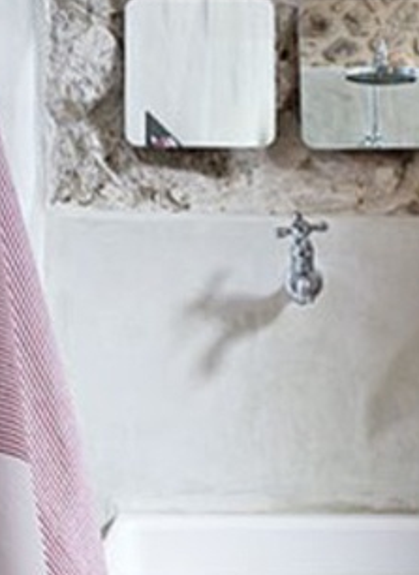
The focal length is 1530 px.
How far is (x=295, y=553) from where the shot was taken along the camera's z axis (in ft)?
6.62

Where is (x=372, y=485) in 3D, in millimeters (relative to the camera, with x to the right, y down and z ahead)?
(221, 267, 2073)

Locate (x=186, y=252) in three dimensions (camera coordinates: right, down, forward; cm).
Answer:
(-3, -5, 209)

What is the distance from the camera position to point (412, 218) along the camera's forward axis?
6.82 ft

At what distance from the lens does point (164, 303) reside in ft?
6.86

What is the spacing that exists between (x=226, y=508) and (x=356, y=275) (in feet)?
1.18

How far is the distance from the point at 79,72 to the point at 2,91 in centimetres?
30

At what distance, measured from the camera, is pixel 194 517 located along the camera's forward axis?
205cm

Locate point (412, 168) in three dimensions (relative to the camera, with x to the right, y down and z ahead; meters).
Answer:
(0.28, -0.16, 2.08)

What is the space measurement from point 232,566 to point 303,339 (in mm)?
317

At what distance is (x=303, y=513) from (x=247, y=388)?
0.18m

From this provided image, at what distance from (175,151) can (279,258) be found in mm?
203

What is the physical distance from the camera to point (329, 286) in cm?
208

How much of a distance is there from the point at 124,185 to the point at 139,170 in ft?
0.10

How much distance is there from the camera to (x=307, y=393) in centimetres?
208

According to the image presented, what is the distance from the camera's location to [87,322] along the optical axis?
209 centimetres

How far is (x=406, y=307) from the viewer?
208cm

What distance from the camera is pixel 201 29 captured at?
2.06 metres
